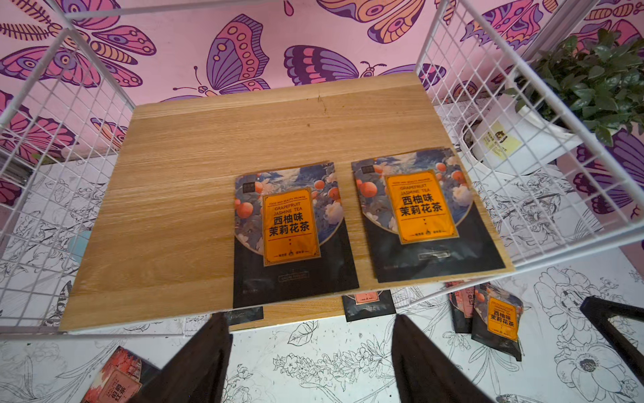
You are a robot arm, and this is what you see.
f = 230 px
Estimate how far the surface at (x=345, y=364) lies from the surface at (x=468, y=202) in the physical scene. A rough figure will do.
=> approx. 0.30 m
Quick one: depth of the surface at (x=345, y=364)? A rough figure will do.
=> approx. 0.34 m
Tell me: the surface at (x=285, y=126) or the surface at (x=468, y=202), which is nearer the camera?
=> the surface at (x=468, y=202)
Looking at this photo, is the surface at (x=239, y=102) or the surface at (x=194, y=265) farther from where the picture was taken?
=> the surface at (x=239, y=102)
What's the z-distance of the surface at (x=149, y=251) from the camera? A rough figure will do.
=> approx. 0.16 m
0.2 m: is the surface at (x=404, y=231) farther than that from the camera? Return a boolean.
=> false
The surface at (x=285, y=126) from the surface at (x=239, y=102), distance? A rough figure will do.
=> approx. 0.06 m
